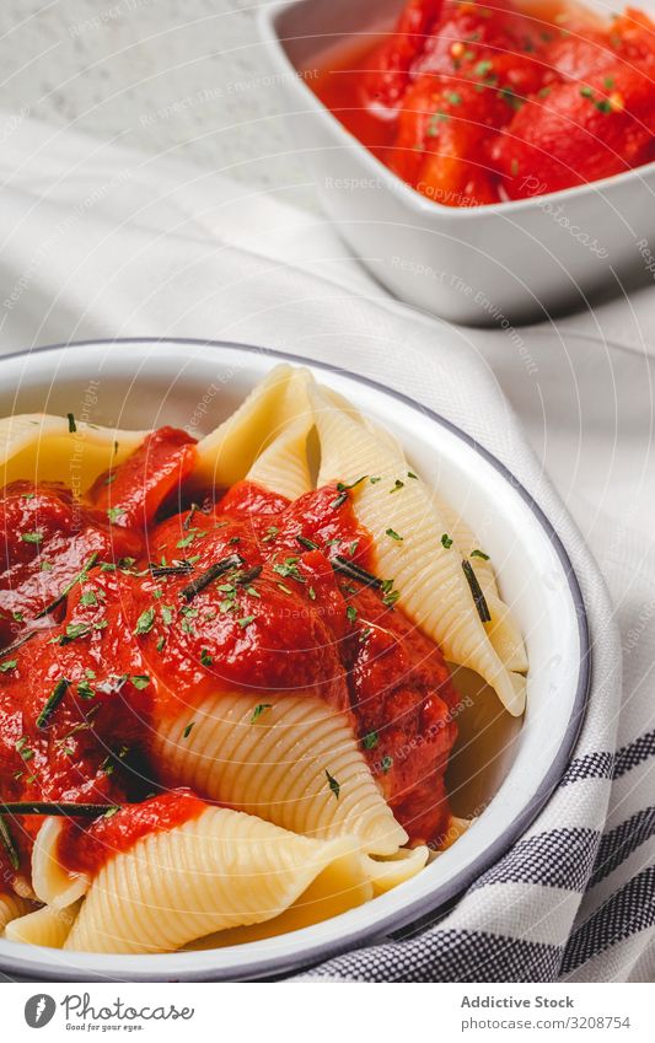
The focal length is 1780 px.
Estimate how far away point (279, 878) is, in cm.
26.1
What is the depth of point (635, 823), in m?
0.31
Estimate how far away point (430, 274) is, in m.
0.40
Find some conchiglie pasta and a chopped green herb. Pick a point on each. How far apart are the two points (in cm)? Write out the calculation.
Conchiglie pasta: at (411, 546), depth ≈ 29.7 cm
Chopped green herb: at (211, 575), depth ≈ 27.2 cm
Gap in the image plane ≈ 3.2 cm
Depth gap = 29.7 - 27.2 = 2.5 cm
Distance = √(gap in the image plane² + depth gap²) = √(3.2² + 2.5²) = 4.1 cm
